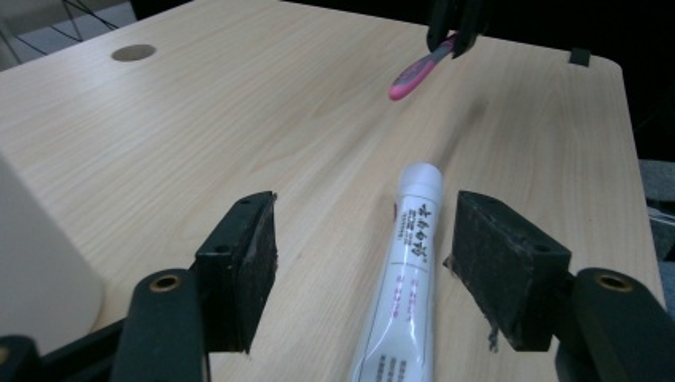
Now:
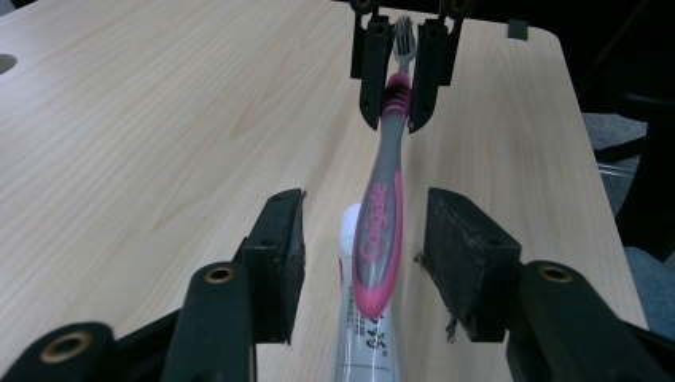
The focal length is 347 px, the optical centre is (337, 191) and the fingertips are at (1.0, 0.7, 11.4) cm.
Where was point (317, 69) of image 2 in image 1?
[389, 74]
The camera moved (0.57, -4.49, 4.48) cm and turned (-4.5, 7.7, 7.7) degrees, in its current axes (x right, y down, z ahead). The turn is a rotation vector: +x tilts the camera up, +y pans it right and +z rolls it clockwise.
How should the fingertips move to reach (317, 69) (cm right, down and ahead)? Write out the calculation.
Same point in image 1: (389, 74)
Lens distortion: small
With the camera's turn undone = (389, 74) rotated by (4.5, -7.7, -7.7) degrees = (325, 41)
Shift in y = 41 - 69 = -28 px
Pixels from centre = 41 - 191 = -150 px
Depth = (focal length × move down - pixels from centre × move ahead) / shift = (347 × (-4.49) - (-150) × 4.48) / (-28) = (-1558.03 - (-672)) / (-28) = -886.03 / (-28) = 31.6 cm
Right of the camera = (x - centre x) × depth / focal length = (317 - 337) × 31.6 / 347 = -1.8 cm
Down from the camera = (y - centre y) × depth / focal length = (69 - 191) × 31.6 / 347 = -11.1 cm
Offset = (right, down, depth) - fingertips = (-1.8, -11.1, 31.6) - (1.0, 0.7, 11.4) = (-2.8, -11.8, 20.2) cm
Between the fingers? no
